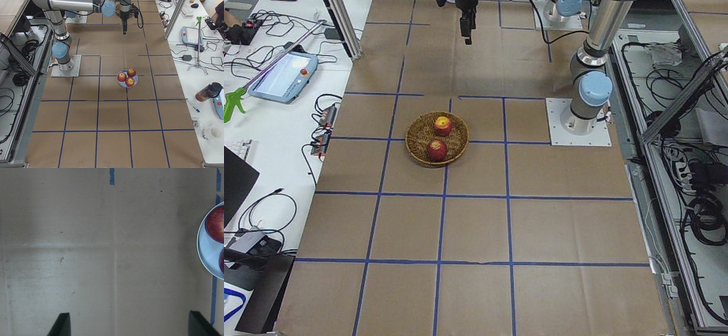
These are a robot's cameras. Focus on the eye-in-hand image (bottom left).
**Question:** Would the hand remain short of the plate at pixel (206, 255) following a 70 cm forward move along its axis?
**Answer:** no

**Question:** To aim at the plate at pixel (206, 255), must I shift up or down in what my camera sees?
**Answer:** up

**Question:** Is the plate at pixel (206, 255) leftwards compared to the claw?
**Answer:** no

